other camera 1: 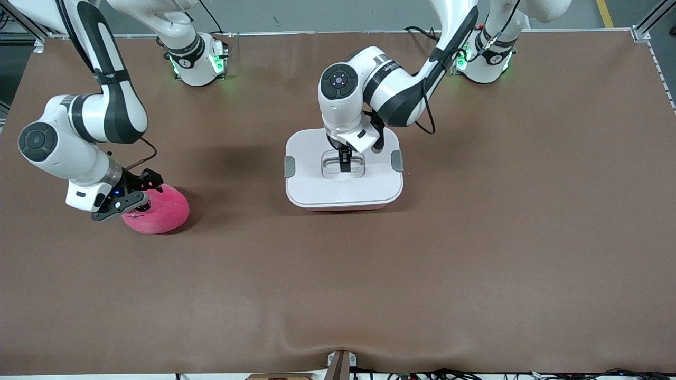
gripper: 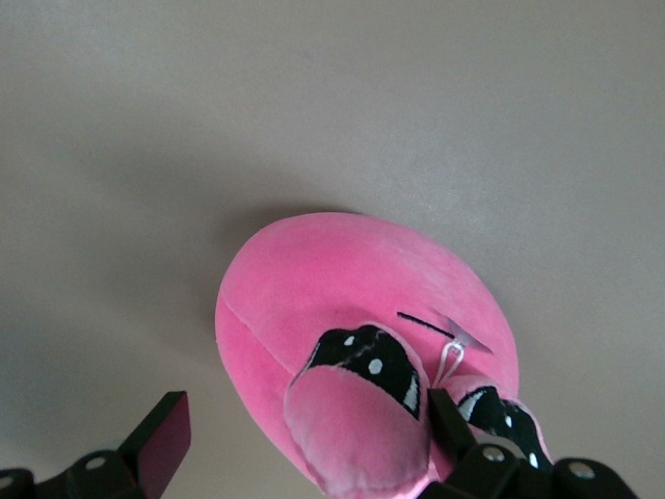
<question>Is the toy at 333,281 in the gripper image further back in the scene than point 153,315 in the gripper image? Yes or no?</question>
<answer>no</answer>
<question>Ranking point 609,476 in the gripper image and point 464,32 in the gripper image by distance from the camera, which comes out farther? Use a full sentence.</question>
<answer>Between point 609,476 in the gripper image and point 464,32 in the gripper image, the one lying at greater depth is point 464,32 in the gripper image.</answer>
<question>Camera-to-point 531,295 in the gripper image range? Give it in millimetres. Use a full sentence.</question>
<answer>The camera is separated from point 531,295 in the gripper image by 306mm.</answer>
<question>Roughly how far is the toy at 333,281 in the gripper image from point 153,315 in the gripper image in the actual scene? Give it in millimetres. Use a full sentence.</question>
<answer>As the crow flies, the toy at 333,281 in the gripper image to point 153,315 in the gripper image is 199mm.</answer>
